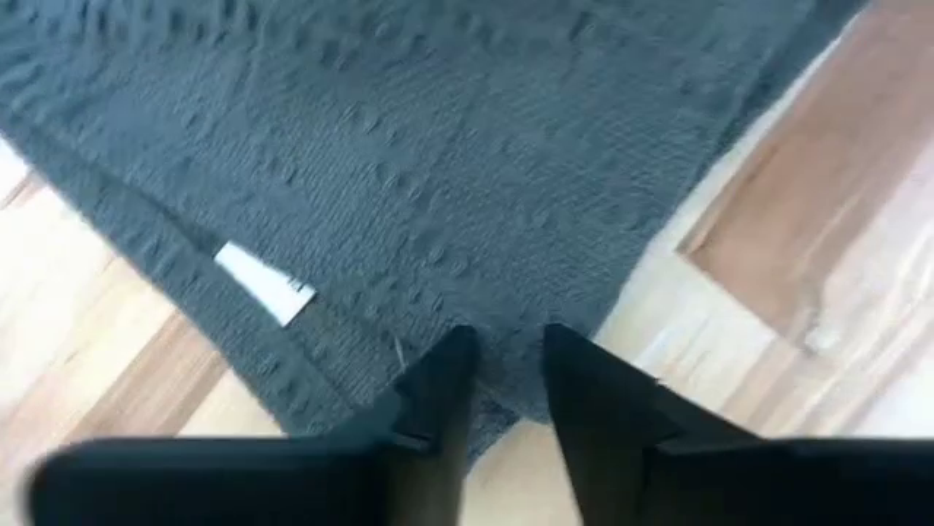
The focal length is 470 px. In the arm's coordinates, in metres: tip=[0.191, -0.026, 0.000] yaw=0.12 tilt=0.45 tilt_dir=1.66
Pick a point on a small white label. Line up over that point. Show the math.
Small white label: at (266, 285)
Spot straight below the gripper: (512, 347)
Offset right in the picture ~ -0.063 m
Offset up in the picture ~ 0.016 m
Picture right, in the arm's axes = (cos(yaw), sin(yaw)) = (cos(0.12), sin(0.12)) = (0.993, 0.120)
Picture up, in the arm's axes = (-sin(yaw), cos(yaw)) = (-0.120, 0.993)
Move = offset right * picture right + offset up * picture up = -0.063 * (0.993, 0.120) + 0.016 * (-0.120, 0.993) = (-0.064, 0.008) m
Goal = tip + move = (0.191, -0.026) + (-0.064, 0.008) = (0.127, -0.018) m
Distance to move = sqrt((-0.064)**2 + 0.008**2) = 0.064 m
Lined up before moving (within 0.02 m)? 0.064 >= 0.02, so no
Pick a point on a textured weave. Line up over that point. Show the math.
Textured weave: at (437, 161)
Spot straight below the gripper: (512, 347)
Offset right in the picture ~ -0.018 m
Offset up in the picture ~ 0.046 m
Picture right, in the arm's axes = (cos(yaw), sin(yaw)) = (cos(0.12), sin(0.12)) = (0.993, 0.120)
Picture up, in the arm's axes = (-sin(yaw), cos(yaw)) = (-0.120, 0.993)
Move = offset right * picture right + offset up * picture up = -0.018 * (0.993, 0.120) + 0.046 * (-0.120, 0.993) = (-0.023, 0.044) m
Goal = tip + move = (0.191, -0.026) + (-0.023, 0.044) = (0.168, 0.018) m
Distance to move = sqrt((-0.023)**2 + 0.044**2) = 0.050 m
Lined up before moving (within 0.02 m)? 0.050 >= 0.02, so no
